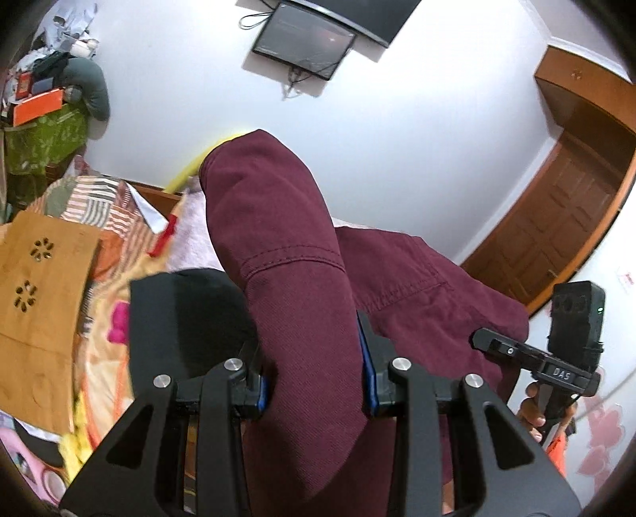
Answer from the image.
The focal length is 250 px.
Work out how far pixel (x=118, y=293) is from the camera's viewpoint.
~35.8 cm
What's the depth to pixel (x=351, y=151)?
~127.9 cm
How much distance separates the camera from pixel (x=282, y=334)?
~8.5 cm
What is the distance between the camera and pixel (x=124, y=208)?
~58.1 cm
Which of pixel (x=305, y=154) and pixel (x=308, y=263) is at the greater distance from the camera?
Pixel (x=305, y=154)
